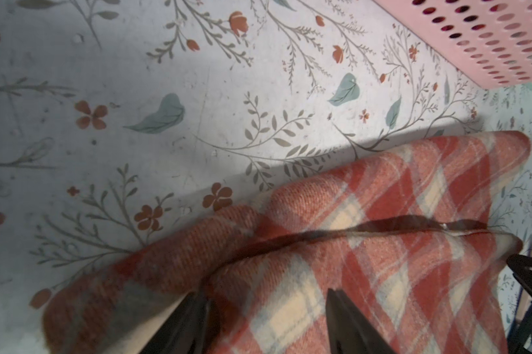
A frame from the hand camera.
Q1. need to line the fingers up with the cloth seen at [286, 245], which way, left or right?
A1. right

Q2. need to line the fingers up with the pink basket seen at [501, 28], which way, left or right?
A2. right

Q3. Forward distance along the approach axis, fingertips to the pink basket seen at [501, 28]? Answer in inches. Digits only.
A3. 5.6

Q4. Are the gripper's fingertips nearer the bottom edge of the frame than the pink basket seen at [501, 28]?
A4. yes

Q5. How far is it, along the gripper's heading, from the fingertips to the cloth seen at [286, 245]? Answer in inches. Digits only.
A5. 1.5

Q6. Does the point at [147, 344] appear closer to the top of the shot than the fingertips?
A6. no

